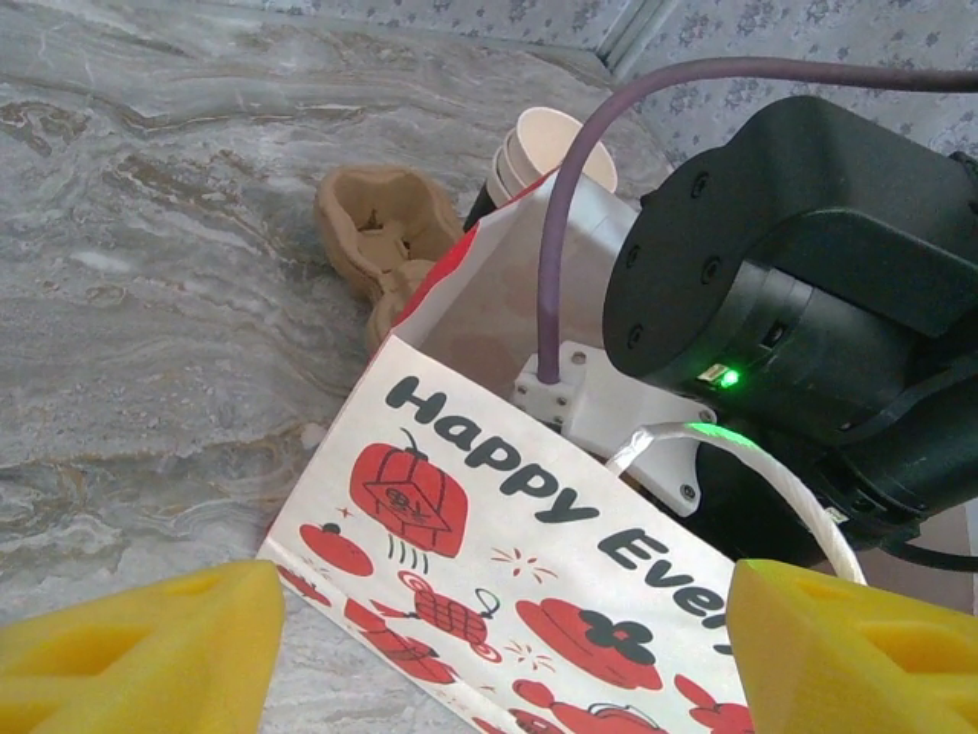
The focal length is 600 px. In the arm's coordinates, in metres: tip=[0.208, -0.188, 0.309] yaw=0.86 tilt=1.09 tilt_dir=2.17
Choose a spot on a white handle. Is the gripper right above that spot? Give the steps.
White handle: pixel (830, 539)
Spot straight below the gripper: (252, 708)
Error right in the picture ≈ 0.103 m
Error up in the picture ≈ 0.026 m
Picture right, in the arm's axes = (cos(yaw), sin(yaw)) = (cos(0.86), sin(0.86)) = (0.652, 0.758)
Picture up, in the arm's axes = (-sin(yaw), cos(yaw)) = (-0.758, 0.652)
Move = error right × picture right + error up × picture up = 0.103 × (0.652, 0.758) + 0.026 × (-0.758, 0.652) = (0.047, 0.095) m
Target = tip + move = (0.208, -0.188) + (0.047, 0.095) = (0.255, -0.093) m
Distance to move = √(0.047² + 0.095²) = 0.106 m
Lined up (within 0.02 m)? 0.106 ≥ 0.02, so no
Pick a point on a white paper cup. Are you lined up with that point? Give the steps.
White paper cup: pixel (544, 130)
Spot straight below the gripper: (252, 708)
Error right in the picture ≈ 0.105 m
Error up in the picture ≈ 0.365 m
Picture right, in the arm's axes = (cos(yaw), sin(yaw)) = (cos(0.86), sin(0.86)) = (0.652, 0.758)
Picture up, in the arm's axes = (-sin(yaw), cos(yaw)) = (-0.758, 0.652)
Move = error right × picture right + error up × picture up = 0.105 × (0.652, 0.758) + 0.365 × (-0.758, 0.652) = (-0.208, 0.318) m
Target = tip + move = (0.208, -0.188) + (-0.208, 0.318) = (0.000, 0.130) m
Distance to move = √((-0.208)² + 0.318²) = 0.380 m
Lined up (within 0.02 m)? 0.380 ≥ 0.02, so no
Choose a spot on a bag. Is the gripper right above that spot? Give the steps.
Bag: pixel (474, 546)
Spot straight below the gripper: (252, 708)
Error right in the picture ≈ 0.043 m
Error up in the picture ≈ 0.042 m
Picture right, in the arm's axes = (cos(yaw), sin(yaw)) = (cos(0.86), sin(0.86)) = (0.652, 0.758)
Picture up, in the arm's axes = (-sin(yaw), cos(yaw)) = (-0.758, 0.652)
Move = error right × picture right + error up × picture up = 0.043 × (0.652, 0.758) + 0.042 × (-0.758, 0.652) = (-0.004, 0.060) m
Target = tip + move = (0.208, -0.188) + (-0.004, 0.060) = (0.204, -0.128) m
Distance to move = √((-0.004)² + 0.060²) = 0.060 m
Lined up (within 0.02 m)? 0.060 ≥ 0.02, so no
